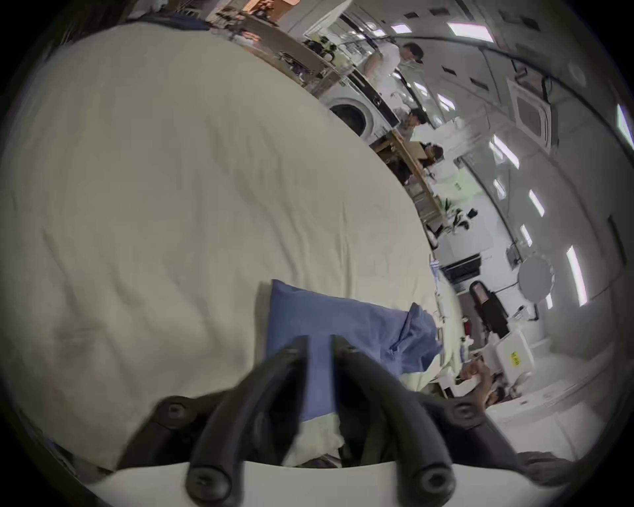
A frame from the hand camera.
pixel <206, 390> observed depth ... 10cm
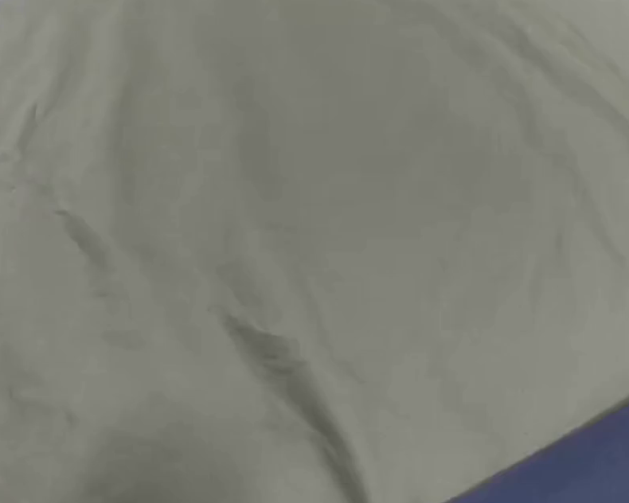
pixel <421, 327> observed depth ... 13cm
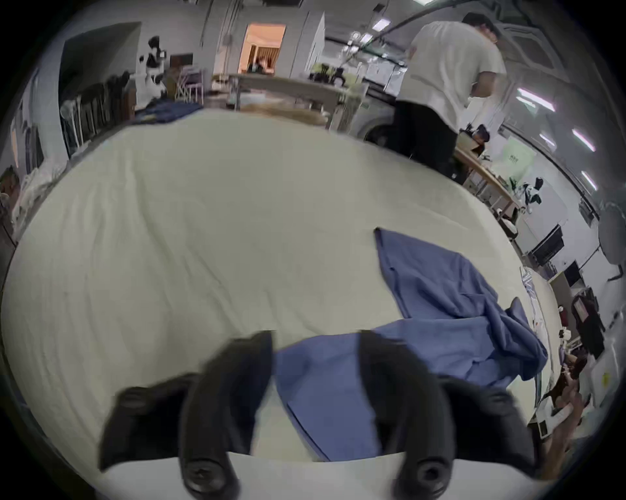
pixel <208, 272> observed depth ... 18cm
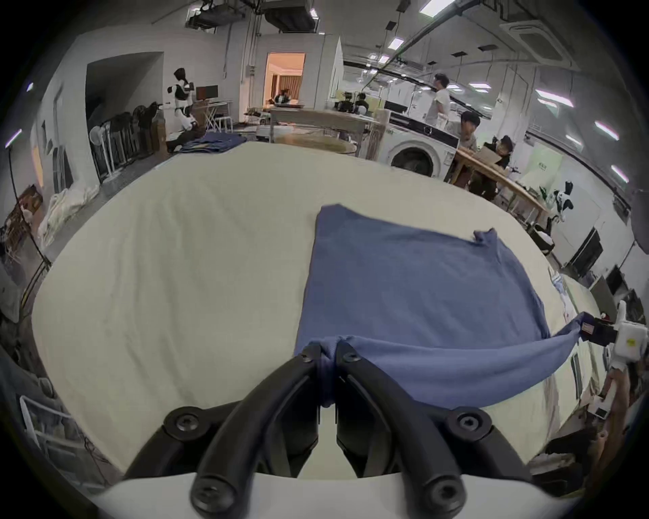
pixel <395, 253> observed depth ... 35cm
